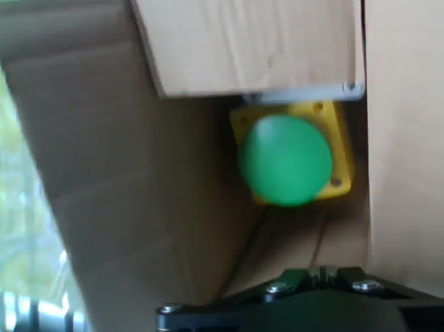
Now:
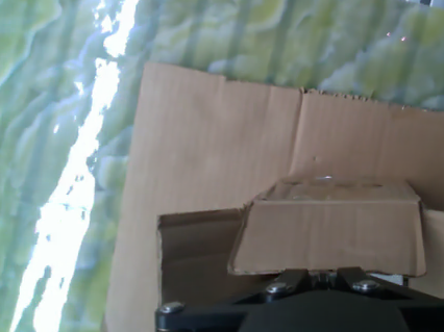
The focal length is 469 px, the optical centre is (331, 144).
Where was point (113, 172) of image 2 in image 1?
out of view
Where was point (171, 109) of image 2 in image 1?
out of view
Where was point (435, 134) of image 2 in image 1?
out of view
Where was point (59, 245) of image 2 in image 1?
out of view
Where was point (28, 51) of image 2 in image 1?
out of view
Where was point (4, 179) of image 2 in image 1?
out of view
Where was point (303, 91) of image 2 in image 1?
out of view
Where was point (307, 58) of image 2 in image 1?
out of view
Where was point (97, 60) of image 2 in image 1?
out of view
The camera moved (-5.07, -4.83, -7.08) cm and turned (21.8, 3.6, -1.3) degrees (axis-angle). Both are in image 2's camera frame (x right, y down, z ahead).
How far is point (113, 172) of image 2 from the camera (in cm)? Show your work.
Match in image 1: out of view, so can't triangulate
Depth by eye ≈ 43.3 cm
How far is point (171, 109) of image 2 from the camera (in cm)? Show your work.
Match in image 1: out of view, so can't triangulate
Depth by eye ≈ 42.1 cm
